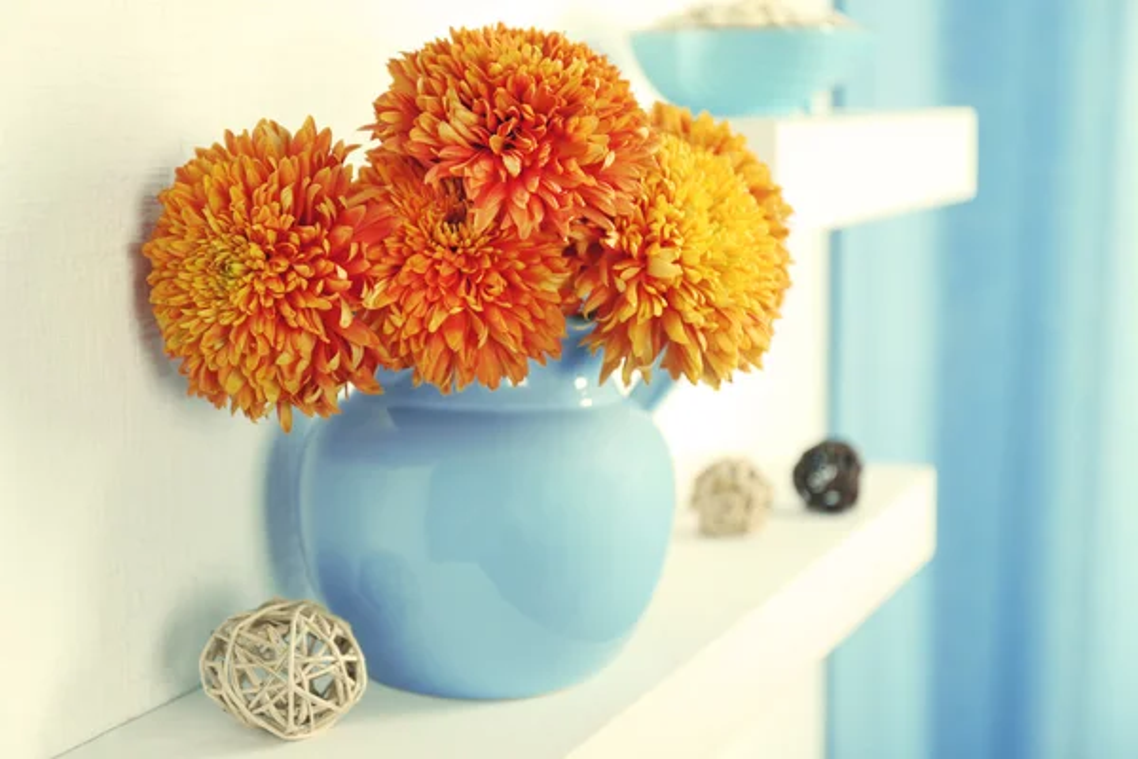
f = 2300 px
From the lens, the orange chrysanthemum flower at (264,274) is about 81.0 centimetres away.
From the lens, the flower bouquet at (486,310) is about 81.0 centimetres away.
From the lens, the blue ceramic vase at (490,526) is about 86.5 centimetres away.
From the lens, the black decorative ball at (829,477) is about 121.8 centimetres away.
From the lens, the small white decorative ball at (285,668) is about 84.4 centimetres away.
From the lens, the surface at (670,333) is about 83.1 centimetres away.
